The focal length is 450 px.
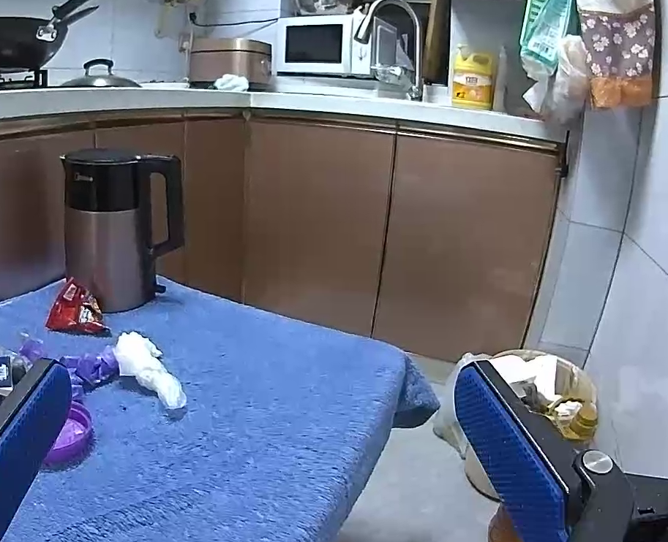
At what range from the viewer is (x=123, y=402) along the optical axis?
0.44m

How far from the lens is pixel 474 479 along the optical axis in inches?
37.31

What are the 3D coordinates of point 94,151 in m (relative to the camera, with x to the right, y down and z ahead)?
(-0.366, -0.183, 0.608)

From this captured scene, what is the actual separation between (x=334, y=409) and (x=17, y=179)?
0.60 m

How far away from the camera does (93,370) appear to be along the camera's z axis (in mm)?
452

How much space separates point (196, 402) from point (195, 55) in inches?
57.55

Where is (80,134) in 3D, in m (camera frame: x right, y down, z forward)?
(-0.452, -0.243, 0.691)

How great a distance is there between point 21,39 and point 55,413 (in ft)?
3.09

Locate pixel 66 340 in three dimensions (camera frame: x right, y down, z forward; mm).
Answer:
(-357, 103, 531)

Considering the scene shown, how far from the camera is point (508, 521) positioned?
752 millimetres

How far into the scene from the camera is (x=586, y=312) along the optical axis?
95.3 centimetres

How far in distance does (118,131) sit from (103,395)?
0.57 meters

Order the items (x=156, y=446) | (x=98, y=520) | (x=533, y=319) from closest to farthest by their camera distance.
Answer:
(x=98, y=520)
(x=156, y=446)
(x=533, y=319)

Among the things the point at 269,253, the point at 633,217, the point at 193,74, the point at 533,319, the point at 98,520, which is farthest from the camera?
the point at 193,74

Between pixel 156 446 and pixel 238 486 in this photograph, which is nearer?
pixel 238 486

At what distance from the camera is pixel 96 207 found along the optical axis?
0.58 m

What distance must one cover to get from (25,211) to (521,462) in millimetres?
771

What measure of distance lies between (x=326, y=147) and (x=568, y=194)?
65.9cm

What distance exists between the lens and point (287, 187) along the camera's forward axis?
1.29m

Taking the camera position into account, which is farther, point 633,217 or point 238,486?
point 633,217

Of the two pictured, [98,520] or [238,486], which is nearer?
[98,520]

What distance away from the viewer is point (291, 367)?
1.843ft

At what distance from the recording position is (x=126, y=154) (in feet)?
2.00
